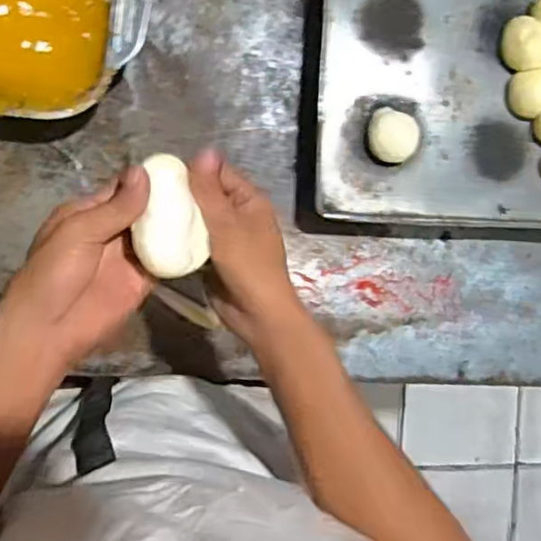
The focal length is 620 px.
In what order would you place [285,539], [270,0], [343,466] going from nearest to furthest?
[285,539], [343,466], [270,0]

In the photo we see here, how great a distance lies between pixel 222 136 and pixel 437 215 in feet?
0.812

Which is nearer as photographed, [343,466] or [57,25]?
[343,466]

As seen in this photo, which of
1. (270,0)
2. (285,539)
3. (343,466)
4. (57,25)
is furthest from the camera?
(270,0)

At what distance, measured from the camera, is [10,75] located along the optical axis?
0.585 meters

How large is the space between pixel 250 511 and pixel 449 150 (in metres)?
0.484

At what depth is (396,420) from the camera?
57.28 inches

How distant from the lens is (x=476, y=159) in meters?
0.681

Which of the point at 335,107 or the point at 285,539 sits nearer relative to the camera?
the point at 285,539

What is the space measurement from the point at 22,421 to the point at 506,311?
52.7 cm

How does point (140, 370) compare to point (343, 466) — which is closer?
point (343, 466)

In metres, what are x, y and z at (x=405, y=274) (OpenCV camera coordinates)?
(0.152, 0.003, 0.690)

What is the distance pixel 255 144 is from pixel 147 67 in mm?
136

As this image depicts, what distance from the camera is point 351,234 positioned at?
2.224 ft

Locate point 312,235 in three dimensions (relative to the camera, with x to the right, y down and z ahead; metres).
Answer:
(0.046, -0.040, 0.671)

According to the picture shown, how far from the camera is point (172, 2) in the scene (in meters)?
0.627

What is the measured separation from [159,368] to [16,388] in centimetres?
29.4

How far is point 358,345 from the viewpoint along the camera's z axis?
68.4 cm

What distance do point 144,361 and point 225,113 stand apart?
10.74 inches

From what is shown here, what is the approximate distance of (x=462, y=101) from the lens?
67.7cm

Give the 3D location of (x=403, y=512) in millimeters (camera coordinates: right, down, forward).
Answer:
(85, 153, 404)

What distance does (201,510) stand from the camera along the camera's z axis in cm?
32.6

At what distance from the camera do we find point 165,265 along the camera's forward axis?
408mm
